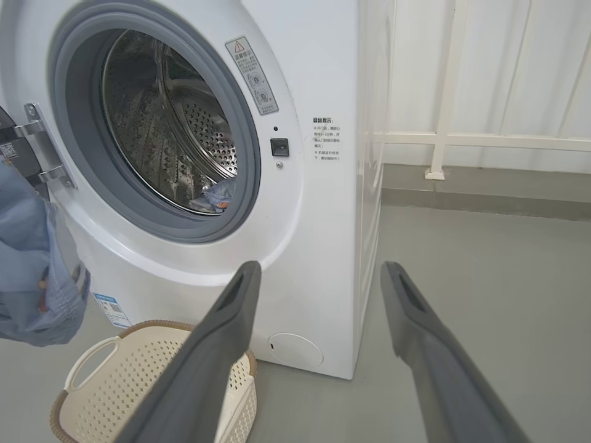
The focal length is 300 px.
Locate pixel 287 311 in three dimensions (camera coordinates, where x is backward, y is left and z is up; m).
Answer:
(-0.478, 0.012, -0.141)

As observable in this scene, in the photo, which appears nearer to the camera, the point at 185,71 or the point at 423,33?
the point at 185,71

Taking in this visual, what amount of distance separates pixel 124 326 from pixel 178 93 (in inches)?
21.21

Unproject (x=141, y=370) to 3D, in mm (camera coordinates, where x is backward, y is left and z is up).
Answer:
(-569, 285, -277)

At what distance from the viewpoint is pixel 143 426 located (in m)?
0.050

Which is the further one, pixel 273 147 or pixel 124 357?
pixel 124 357

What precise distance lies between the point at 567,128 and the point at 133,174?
1228 millimetres

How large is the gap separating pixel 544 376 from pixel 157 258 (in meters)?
0.722

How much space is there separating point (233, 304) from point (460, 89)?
114.4 centimetres

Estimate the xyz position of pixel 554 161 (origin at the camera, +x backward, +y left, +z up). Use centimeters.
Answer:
(-104.4, -94.8, 22.0)

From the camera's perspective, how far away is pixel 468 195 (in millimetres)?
1019

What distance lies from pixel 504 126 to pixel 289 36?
100.3 cm

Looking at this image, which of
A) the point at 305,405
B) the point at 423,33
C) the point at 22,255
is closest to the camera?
the point at 22,255

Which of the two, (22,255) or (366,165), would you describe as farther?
(366,165)

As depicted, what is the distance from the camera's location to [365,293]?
60.5 centimetres

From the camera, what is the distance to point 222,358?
68mm

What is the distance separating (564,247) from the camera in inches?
32.32

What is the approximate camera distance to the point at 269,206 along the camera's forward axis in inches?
15.84

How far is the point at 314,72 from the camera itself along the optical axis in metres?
0.281

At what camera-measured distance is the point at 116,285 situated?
1.968ft

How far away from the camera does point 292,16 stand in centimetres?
26.3

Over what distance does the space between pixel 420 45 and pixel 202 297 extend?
0.963 metres

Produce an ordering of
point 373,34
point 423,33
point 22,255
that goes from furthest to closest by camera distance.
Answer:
point 423,33 → point 373,34 → point 22,255
